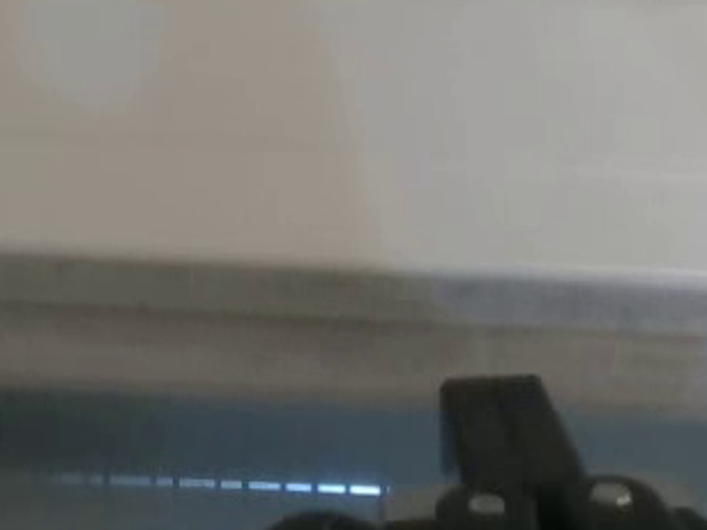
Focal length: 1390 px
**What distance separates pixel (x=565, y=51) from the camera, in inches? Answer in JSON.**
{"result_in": 9.1}

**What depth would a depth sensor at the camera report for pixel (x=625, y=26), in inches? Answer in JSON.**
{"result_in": 9.3}

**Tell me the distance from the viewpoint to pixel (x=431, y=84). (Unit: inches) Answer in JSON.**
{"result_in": 8.9}

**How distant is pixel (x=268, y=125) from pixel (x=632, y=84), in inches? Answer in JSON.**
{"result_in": 2.4}

